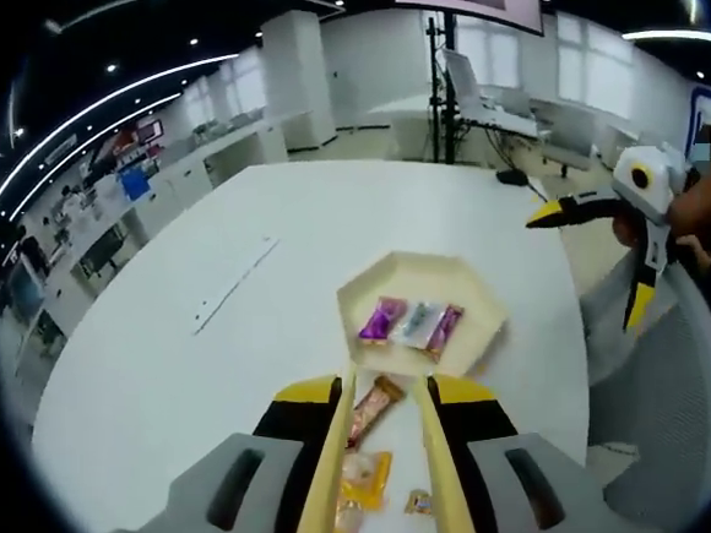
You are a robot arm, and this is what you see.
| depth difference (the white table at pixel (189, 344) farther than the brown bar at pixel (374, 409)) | 11.8 centimeters. |
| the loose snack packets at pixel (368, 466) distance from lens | 18.9 centimeters. |
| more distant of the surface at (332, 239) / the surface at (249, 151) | The surface at (249, 151). |
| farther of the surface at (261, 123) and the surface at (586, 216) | The surface at (261, 123). |
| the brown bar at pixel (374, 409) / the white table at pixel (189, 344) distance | 32.4 centimeters. |
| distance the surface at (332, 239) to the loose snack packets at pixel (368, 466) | 40.3 centimeters. |
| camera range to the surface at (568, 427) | 16.8 centimeters. |
